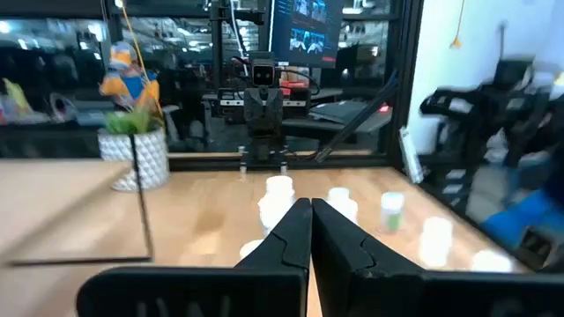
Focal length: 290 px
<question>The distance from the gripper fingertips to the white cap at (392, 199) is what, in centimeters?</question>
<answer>38.6 cm.</answer>
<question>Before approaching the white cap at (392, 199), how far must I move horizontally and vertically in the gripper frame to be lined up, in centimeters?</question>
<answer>Right 16.2 cm, down 15.8 cm.</answer>
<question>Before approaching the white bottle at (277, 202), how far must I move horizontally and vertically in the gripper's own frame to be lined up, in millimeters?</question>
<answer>Left 21 mm, down 127 mm.</answer>
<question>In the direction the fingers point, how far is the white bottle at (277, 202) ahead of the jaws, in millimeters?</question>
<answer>246 mm.</answer>
